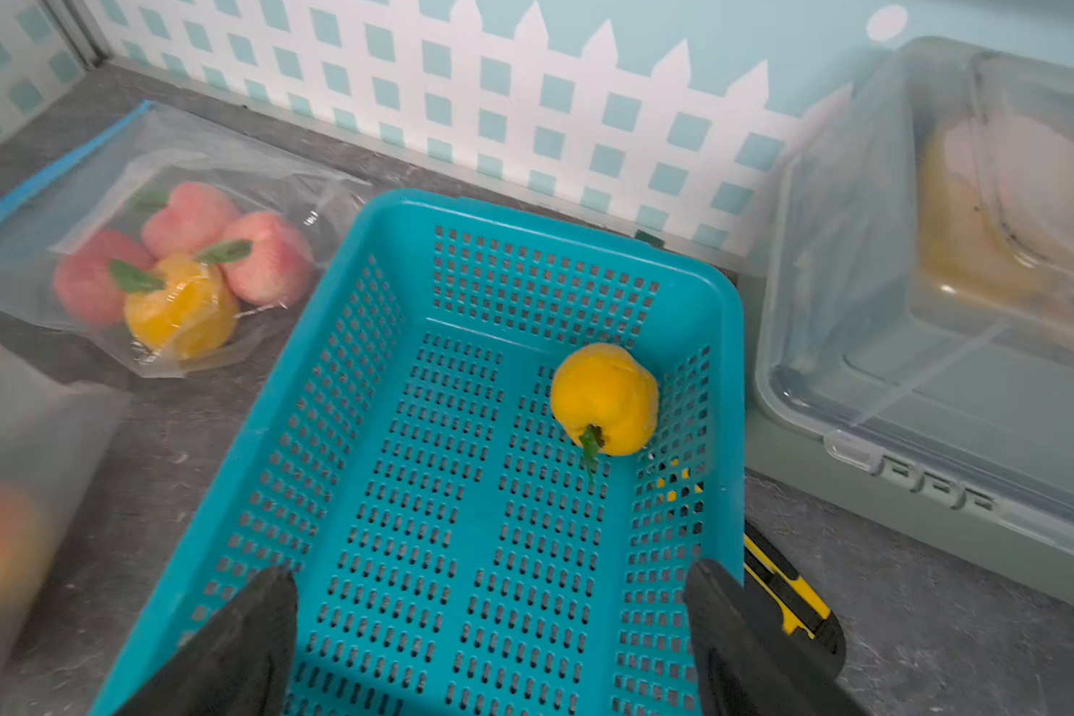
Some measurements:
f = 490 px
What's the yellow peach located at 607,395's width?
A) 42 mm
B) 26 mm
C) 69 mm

C

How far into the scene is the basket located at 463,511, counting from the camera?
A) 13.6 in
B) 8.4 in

A

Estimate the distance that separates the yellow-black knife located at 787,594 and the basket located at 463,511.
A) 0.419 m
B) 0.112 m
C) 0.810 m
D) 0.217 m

D

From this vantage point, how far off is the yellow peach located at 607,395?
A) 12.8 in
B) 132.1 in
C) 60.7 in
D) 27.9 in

A

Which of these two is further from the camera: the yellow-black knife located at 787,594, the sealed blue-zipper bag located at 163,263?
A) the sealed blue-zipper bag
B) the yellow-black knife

A

